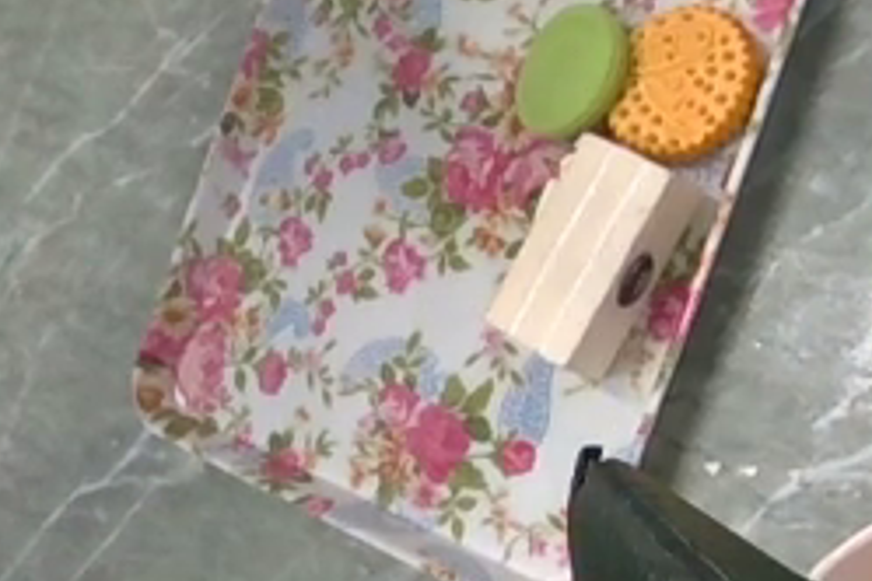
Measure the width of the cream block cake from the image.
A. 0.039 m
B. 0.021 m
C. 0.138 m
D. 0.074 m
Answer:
A
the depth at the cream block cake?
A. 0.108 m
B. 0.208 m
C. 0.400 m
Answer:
C
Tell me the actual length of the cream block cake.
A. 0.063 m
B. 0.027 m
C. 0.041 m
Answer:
A
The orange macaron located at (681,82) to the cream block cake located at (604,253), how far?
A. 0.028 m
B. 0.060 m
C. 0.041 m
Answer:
B
